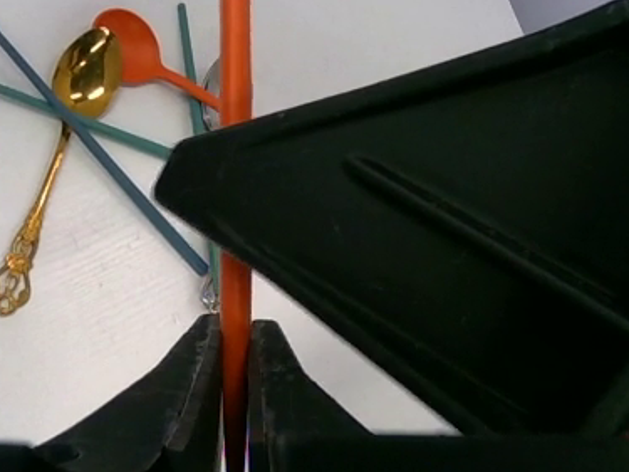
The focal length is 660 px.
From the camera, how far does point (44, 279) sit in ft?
1.061

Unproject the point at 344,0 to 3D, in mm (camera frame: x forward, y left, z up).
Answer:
(506, -22, 178)

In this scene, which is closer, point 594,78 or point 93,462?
point 93,462

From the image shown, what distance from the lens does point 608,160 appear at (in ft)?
0.300

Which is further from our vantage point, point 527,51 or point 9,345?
point 9,345

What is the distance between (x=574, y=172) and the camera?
0.093m

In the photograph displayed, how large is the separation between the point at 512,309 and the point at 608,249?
1.5 centimetres

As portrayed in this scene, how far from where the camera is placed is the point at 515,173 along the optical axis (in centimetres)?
9.5

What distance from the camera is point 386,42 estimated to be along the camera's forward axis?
1.718 feet

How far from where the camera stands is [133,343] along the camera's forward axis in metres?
0.344

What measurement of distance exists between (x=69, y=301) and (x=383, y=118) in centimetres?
27.1

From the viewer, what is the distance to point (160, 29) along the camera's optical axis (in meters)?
0.400

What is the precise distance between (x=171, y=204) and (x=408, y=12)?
19.02 inches

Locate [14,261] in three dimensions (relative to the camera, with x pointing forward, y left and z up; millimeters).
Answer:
(315, 150, -12)

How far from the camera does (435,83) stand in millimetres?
96

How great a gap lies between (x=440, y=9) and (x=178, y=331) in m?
0.375

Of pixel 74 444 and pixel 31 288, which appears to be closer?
pixel 74 444

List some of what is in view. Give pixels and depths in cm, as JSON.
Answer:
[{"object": "gold spoon", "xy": [79, 79], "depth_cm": 34.2}, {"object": "orange spoon", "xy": [133, 37], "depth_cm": 37.0}]
